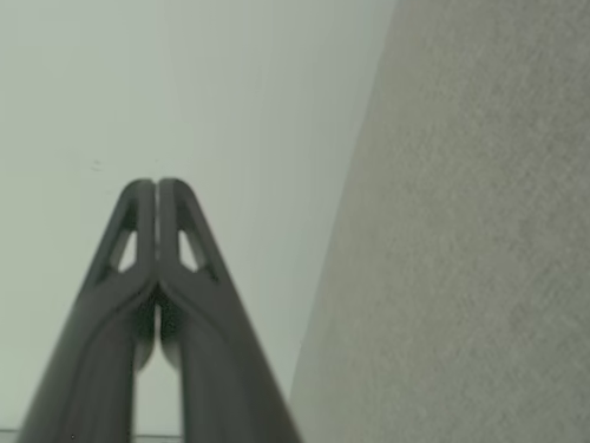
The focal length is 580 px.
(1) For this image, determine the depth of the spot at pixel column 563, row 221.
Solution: The spot at pixel column 563, row 221 sits about 0.224 metres away.
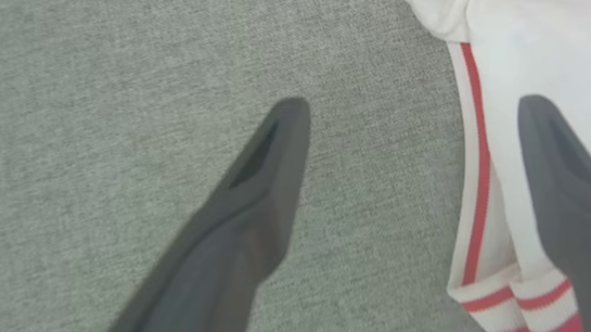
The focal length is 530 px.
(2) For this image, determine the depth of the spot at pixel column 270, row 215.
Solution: The spot at pixel column 270, row 215 sits about 0.088 metres away.
